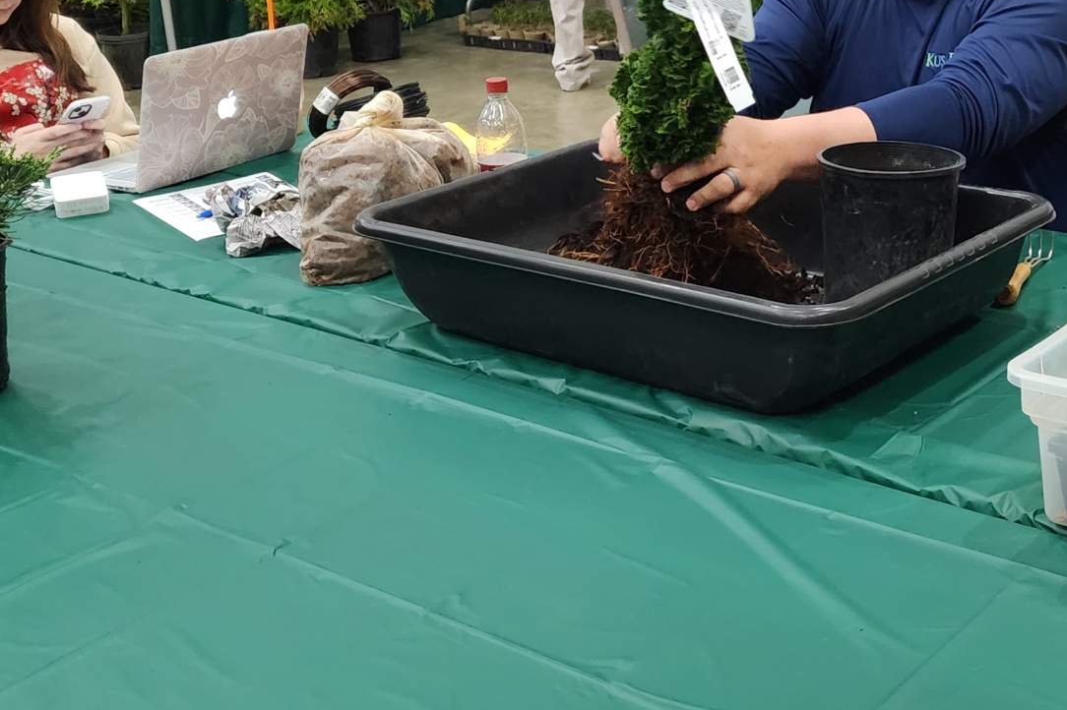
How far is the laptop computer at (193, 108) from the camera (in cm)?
230.3
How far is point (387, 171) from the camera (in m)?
1.822
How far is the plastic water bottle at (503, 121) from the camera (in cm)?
225.8
